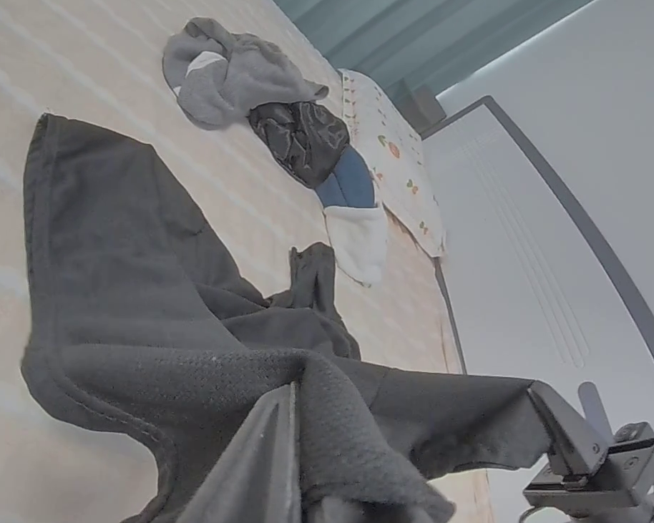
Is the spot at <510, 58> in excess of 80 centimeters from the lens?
yep

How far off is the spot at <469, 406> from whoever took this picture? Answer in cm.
24.0 centimeters

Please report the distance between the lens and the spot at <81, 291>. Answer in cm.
22.9 centimeters

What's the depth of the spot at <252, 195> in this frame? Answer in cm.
49.5 centimeters

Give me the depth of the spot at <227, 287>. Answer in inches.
14.6 inches

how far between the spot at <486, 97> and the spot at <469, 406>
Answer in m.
1.474 meters

